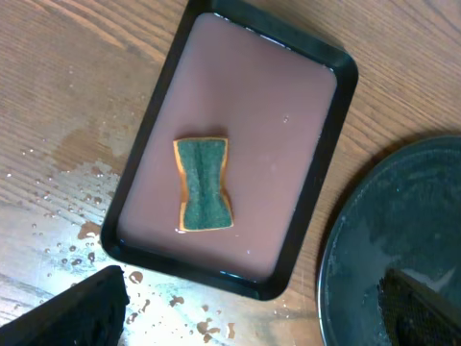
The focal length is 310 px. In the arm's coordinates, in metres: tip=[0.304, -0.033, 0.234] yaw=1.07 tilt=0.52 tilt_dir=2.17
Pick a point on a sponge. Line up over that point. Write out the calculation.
Sponge: at (200, 152)
Spot straight below the gripper: (195, 207)
Offset right in the image ≈ 0.003 m
Offset up in the image ≈ 0.054 m
Image right, in the arm's axes = (cos(yaw), sin(yaw)) = (cos(1.07), sin(1.07)) = (0.480, 0.877)
Image up, in the arm's axes = (-sin(yaw), cos(yaw)) = (-0.877, 0.480)
Move = offset right × image right + offset up × image up = 0.003 × (0.480, 0.877) + 0.054 × (-0.877, 0.480) = (-0.046, 0.029) m
Target = tip + move = (0.304, -0.033) + (-0.046, 0.029) = (0.258, -0.004) m
Distance to move = √((-0.046)² + 0.029²) = 0.054 m
Lined up before the move (within 0.02 m)? 0.054 ≥ 0.02, so no
